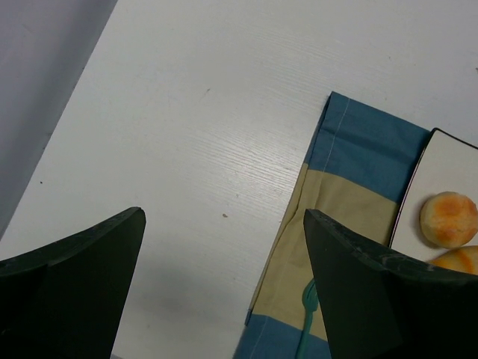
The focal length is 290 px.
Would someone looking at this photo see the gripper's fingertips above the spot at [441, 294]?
Yes.

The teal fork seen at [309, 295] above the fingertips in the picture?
No.

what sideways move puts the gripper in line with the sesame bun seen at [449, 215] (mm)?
258 millimetres to the right.

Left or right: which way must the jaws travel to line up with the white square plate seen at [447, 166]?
Right.

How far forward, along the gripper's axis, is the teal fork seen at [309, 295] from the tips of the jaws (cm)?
4.1 centimetres.

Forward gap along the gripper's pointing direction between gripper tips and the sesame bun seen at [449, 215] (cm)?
10.6 centimetres.

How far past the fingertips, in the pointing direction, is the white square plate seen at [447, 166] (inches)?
6.9 inches.

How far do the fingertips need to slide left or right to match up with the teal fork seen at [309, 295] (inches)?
4.0 inches to the right.

